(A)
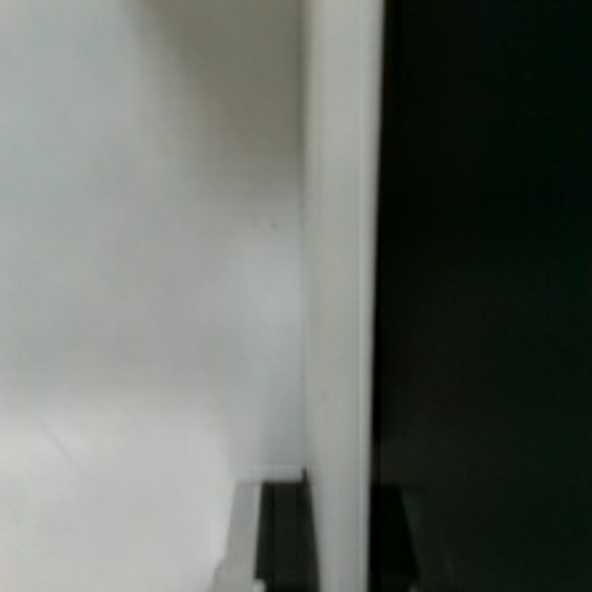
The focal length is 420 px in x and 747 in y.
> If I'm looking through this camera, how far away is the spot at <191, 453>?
Approx. 7.0 centimetres
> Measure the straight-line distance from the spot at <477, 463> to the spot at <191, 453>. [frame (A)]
Approx. 5.3 centimetres
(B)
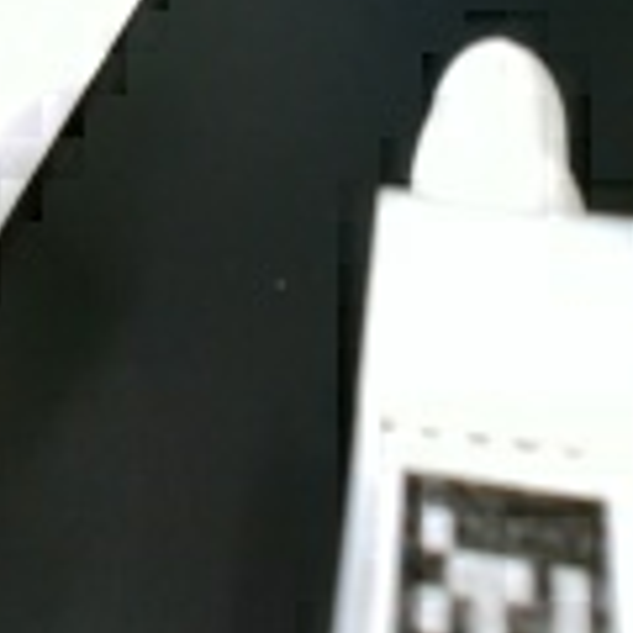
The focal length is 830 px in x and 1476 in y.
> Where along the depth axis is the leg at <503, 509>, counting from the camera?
Approx. 6.9 centimetres
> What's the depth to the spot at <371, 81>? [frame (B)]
Approx. 14.9 centimetres
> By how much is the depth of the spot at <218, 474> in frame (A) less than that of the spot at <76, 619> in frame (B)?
3.8 centimetres
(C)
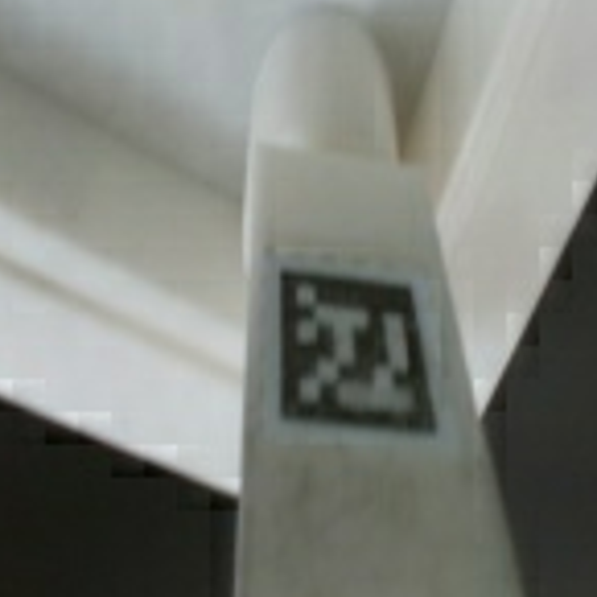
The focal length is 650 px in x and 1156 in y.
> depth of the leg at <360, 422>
Approx. 7.7 centimetres
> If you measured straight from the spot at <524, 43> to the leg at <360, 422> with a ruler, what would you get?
Approx. 5.6 centimetres
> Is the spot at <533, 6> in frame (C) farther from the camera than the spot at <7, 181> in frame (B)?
No
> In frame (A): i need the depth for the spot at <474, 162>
Approx. 8.0 centimetres
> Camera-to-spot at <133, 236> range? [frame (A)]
Approx. 6.3 centimetres
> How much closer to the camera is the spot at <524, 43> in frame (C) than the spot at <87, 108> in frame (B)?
3.9 centimetres
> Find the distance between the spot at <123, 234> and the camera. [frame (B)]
Approx. 13.7 centimetres
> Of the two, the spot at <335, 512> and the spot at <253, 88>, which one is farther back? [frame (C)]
The spot at <253, 88>
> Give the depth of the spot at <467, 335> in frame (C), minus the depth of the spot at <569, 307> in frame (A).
4.2 centimetres
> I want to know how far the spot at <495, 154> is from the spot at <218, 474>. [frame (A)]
Approx. 6.4 centimetres
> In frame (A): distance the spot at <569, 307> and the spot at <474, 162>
Approx. 3.3 centimetres
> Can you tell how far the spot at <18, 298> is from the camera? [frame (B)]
Approx. 13.2 centimetres
